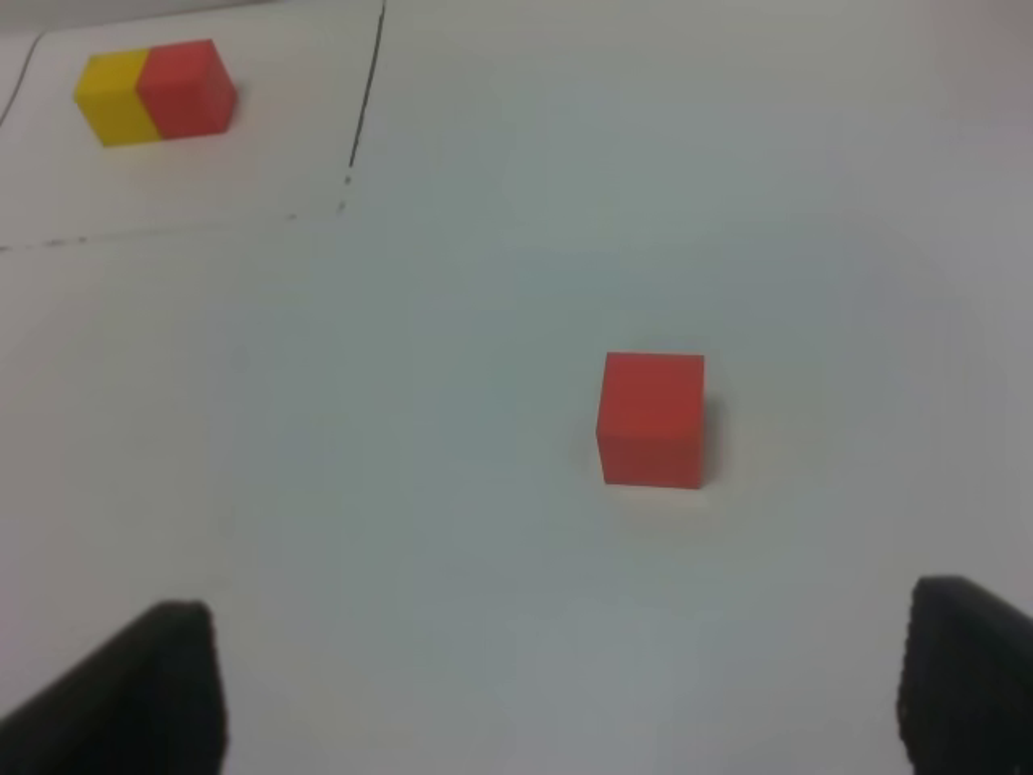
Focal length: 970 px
Not the length, the width: how wide is the cube seen at (x=651, y=417)? Roughly is fine.

roughly 40 mm

